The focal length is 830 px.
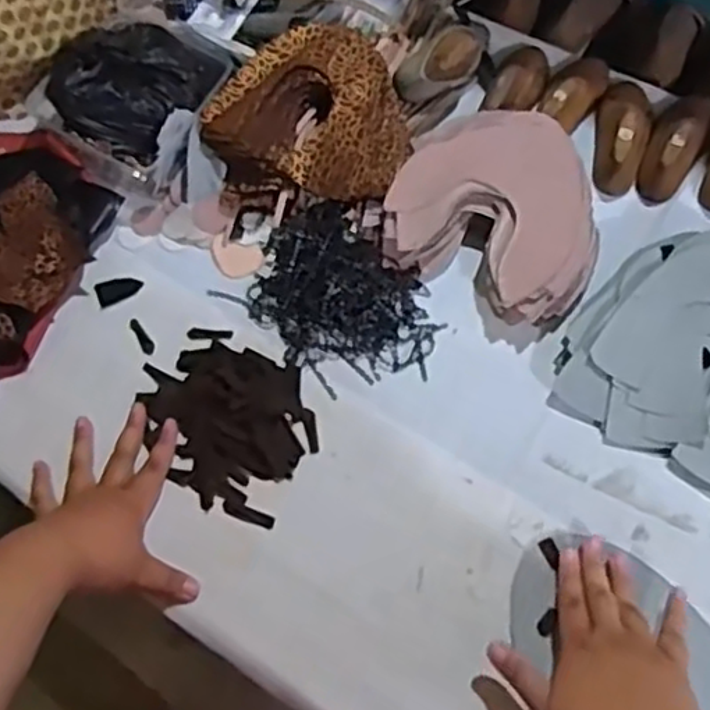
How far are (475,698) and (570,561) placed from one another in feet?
0.399

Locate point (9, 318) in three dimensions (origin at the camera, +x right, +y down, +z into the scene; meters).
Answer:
(-0.304, -0.034, 0.707)

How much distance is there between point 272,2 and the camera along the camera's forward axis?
881mm

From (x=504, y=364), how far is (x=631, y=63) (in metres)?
0.539

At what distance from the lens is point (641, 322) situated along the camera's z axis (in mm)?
720

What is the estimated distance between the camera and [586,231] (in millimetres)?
737

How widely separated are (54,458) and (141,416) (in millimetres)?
77

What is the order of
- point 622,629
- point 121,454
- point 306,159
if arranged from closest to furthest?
1. point 622,629
2. point 121,454
3. point 306,159

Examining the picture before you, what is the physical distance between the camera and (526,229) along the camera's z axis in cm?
73.9

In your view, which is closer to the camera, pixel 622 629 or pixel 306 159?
pixel 622 629

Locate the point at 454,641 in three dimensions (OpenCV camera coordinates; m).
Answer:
(0.071, 0.207, 0.645)

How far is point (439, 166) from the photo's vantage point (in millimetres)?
754

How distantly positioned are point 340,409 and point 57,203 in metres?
0.331

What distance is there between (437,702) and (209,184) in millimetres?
481

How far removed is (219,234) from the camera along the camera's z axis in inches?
30.85

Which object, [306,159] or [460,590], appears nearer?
[460,590]

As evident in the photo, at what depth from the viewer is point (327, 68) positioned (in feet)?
2.539

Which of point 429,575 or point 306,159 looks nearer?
point 429,575

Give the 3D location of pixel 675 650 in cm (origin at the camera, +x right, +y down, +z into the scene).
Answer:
(22.0, 20.0, 61.5)

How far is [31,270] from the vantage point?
729mm

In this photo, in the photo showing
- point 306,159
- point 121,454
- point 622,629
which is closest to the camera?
point 622,629

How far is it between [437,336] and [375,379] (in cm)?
7.1

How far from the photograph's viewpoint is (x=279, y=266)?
769 mm
